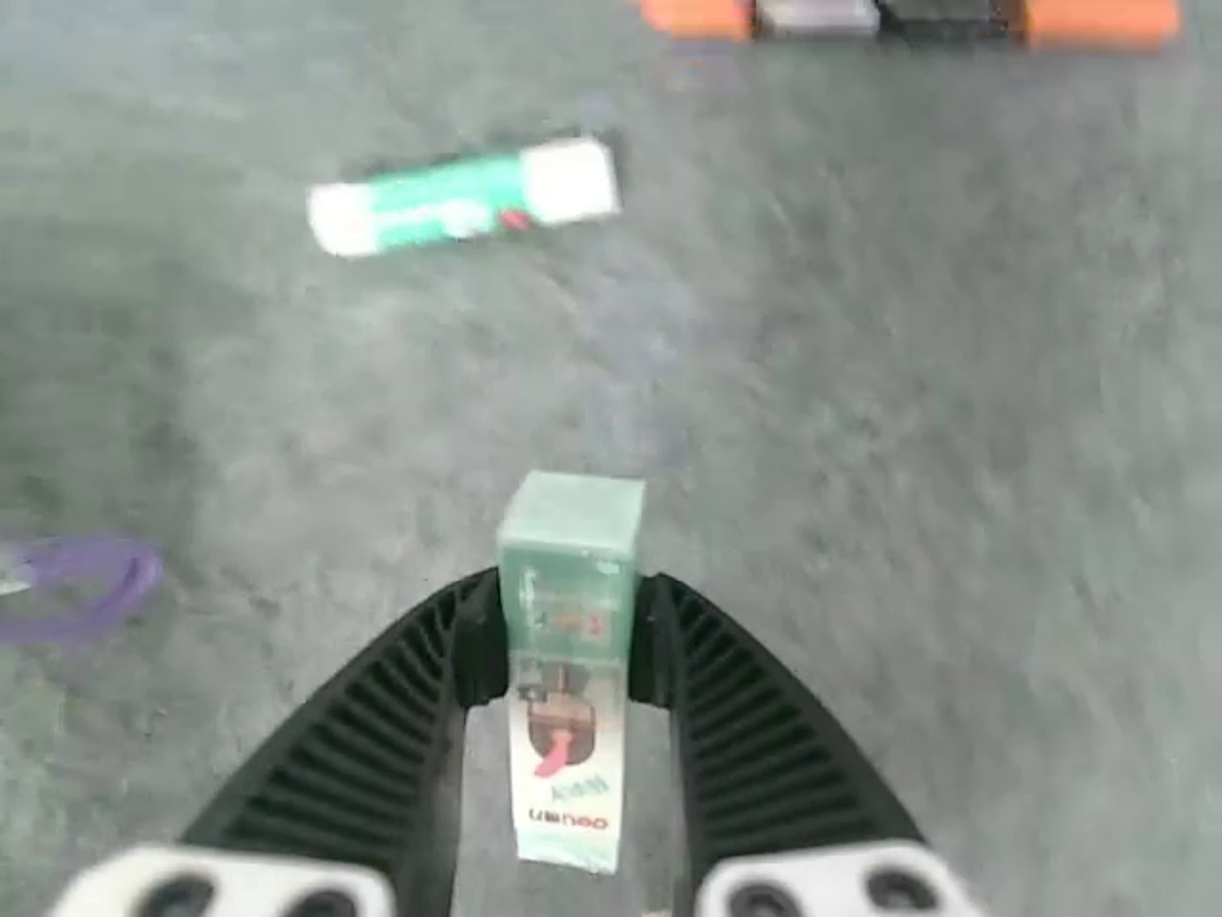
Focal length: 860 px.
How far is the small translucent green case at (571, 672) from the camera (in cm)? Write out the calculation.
Physical span ≈ 1.7 cm
Endpoints: (509, 668), (627, 676)
Span in the image = sqrt((627 - 509)^2 + (676 - 668)^2) = 118 px
Distance from the camera = focal length * physical span / span in the image = 860 * 1.7 / 118 = 12.4 cm
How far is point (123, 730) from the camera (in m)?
0.28
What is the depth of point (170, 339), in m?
0.27
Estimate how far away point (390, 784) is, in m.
0.09
